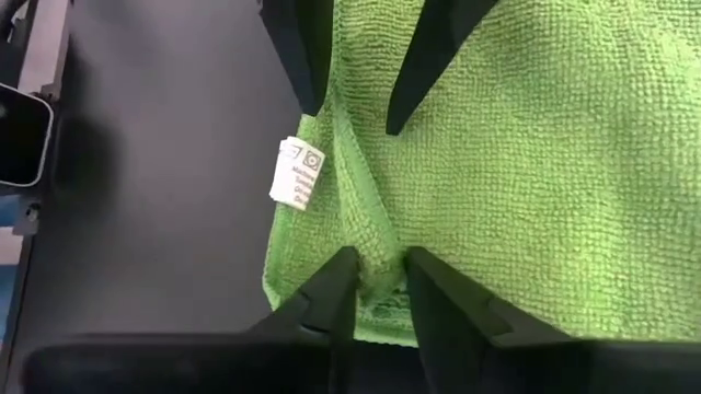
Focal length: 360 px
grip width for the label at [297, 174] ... 1.4 cm
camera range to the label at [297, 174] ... 11.8 cm
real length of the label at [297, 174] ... 2.2 cm
